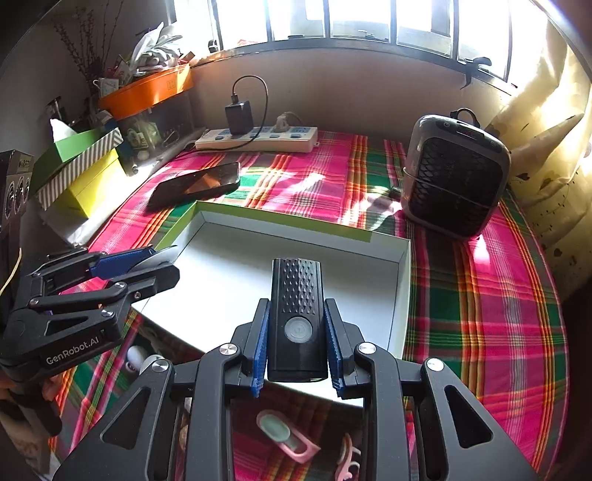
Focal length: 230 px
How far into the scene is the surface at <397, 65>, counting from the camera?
31.7 centimetres
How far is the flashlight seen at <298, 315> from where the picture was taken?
10.4 centimetres
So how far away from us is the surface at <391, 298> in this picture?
19.2 centimetres
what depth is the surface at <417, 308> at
18.6 centimetres
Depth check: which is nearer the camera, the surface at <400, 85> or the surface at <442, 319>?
the surface at <442, 319>
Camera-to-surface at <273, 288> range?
11.4 centimetres
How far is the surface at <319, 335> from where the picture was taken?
9.9 centimetres
